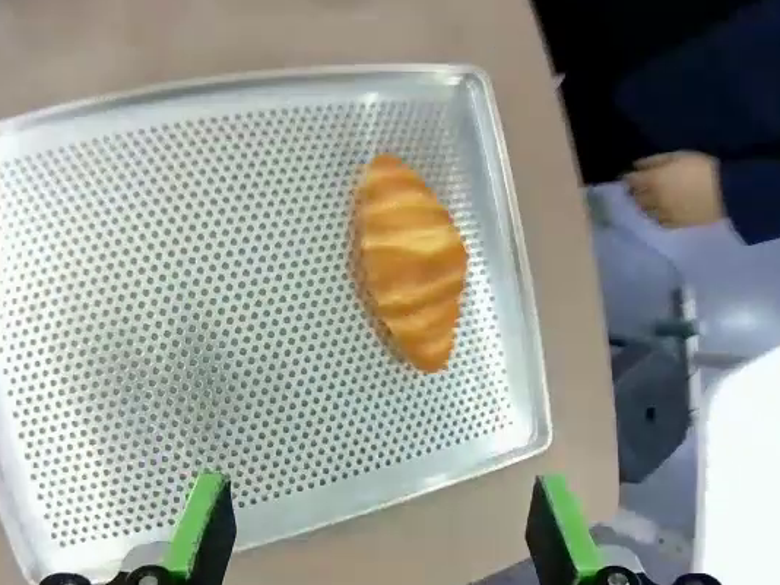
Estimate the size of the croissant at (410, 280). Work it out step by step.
True size ≈ 12.6 cm
Endpoints: (410, 170), (410, 361)
Size in the image = 361 − 170 = 191 px
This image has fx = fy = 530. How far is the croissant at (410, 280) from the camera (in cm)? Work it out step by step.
Distance = focal length × true size ÷ size in the image = 530 × 12.6 ÷ 191 = 35.0 cm
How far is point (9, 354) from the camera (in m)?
0.28
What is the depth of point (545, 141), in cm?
41.1
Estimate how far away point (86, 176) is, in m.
0.29
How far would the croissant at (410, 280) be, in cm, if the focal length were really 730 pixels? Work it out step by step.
Distance = focal length × true size ÷ size in the image = 730 × 12.6 ÷ 191 = 48.2 cm
